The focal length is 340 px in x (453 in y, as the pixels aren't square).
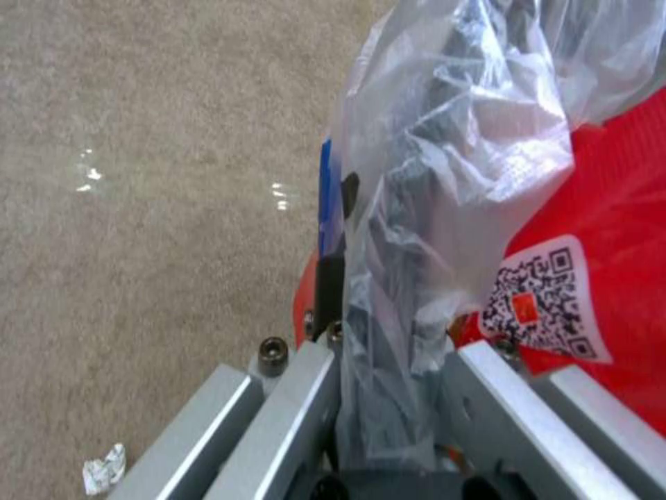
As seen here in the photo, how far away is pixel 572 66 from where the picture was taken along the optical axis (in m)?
0.099

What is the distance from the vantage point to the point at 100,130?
15.52 inches

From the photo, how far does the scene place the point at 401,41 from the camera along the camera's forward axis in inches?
4.08

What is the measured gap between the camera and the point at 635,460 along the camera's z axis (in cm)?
6.1

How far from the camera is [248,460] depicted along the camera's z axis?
0.064 metres

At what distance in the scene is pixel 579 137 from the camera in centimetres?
9.2

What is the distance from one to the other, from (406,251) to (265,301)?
1.073ft

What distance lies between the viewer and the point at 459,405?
86 mm

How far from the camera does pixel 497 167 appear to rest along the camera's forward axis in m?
0.088

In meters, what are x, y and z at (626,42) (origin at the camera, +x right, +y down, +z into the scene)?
(0.082, -0.044, 0.094)

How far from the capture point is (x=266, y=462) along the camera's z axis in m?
0.063

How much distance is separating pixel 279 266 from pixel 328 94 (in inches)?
10.04

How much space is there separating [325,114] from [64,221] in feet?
1.168

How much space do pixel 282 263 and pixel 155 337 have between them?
0.151 meters

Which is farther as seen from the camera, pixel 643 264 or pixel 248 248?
pixel 248 248

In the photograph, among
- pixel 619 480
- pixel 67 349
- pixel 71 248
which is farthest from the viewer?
pixel 71 248

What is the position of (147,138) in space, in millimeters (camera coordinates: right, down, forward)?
(-227, -102, 412)

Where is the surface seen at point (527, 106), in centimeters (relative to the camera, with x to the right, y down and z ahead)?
(5.2, -2.9, 9.0)

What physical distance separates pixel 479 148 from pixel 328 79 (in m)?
0.520

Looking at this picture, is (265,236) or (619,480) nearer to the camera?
(619,480)

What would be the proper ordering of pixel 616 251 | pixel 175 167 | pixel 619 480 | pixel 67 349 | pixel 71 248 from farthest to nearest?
pixel 175 167 > pixel 71 248 > pixel 67 349 > pixel 616 251 > pixel 619 480

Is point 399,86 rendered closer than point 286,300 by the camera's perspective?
Yes

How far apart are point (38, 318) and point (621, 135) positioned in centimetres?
41.7
